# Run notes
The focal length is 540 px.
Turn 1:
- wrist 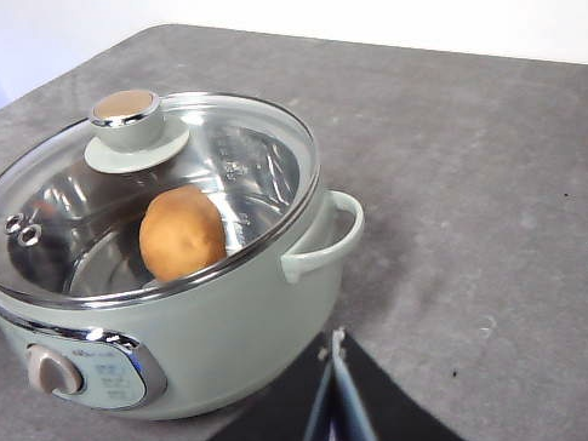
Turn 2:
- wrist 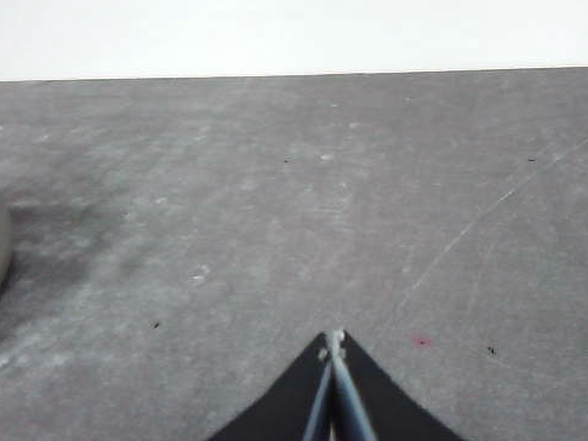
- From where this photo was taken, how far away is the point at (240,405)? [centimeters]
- It's roughly 27.5 centimetres from the lens.
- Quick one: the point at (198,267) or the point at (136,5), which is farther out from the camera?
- It would be the point at (136,5).
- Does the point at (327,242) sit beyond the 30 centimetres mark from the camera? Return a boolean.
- true
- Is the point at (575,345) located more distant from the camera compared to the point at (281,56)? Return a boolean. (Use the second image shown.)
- false
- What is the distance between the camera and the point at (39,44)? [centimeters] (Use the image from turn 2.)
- It's roughly 84.2 centimetres from the lens.
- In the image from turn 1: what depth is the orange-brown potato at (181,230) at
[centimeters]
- 40.1 centimetres.
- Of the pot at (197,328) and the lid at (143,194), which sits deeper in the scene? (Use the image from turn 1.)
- My answer is the lid.
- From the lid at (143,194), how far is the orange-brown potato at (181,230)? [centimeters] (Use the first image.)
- Roughly 8.6 centimetres.
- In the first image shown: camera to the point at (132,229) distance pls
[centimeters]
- It's about 47.1 centimetres away.
